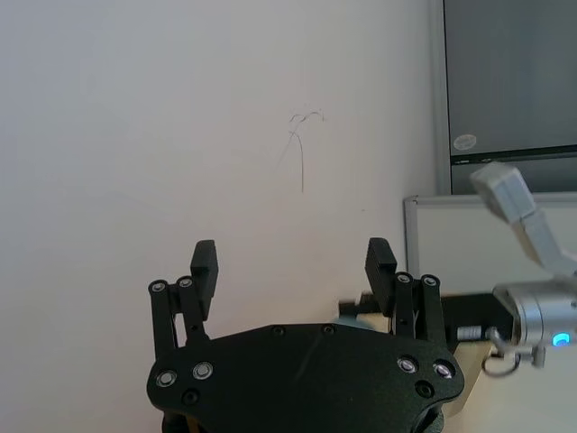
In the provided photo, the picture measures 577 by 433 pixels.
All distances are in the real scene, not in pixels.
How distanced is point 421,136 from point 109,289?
3.404 feet

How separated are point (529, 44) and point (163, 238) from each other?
1.286 m

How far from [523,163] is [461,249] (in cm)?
47.7

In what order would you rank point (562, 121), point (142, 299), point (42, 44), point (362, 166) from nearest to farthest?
point (42, 44)
point (142, 299)
point (362, 166)
point (562, 121)

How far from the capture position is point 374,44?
84.9 cm

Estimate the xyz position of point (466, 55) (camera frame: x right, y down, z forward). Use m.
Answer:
(0.623, -0.566, 1.225)

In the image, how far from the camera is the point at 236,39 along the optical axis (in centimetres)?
50.4

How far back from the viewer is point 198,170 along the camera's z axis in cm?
47.5

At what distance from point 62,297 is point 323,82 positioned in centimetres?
56.5

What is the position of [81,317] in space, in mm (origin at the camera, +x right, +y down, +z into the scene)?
(-215, 104, 367)

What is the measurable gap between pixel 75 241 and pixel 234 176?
234 mm

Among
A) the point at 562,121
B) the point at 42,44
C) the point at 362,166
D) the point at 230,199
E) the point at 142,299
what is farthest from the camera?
the point at 562,121

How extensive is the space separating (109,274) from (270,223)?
0.896 feet

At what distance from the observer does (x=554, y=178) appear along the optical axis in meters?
1.142

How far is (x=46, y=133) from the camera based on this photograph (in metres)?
0.332

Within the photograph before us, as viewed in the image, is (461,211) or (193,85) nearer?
(193,85)

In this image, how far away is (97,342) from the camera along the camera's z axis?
381 mm

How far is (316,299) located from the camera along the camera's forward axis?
72.2 cm

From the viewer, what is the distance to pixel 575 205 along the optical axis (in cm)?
79.3

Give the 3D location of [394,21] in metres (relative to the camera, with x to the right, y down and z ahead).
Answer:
(0.284, -0.523, 0.936)

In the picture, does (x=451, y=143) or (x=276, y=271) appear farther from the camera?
(x=451, y=143)

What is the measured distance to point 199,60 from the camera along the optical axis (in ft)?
1.506
